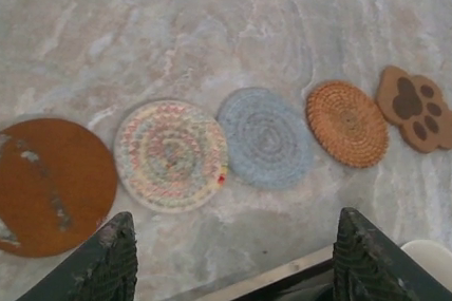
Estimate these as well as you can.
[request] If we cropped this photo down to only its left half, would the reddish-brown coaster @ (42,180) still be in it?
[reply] Yes
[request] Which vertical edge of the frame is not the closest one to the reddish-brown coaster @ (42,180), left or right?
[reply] Right
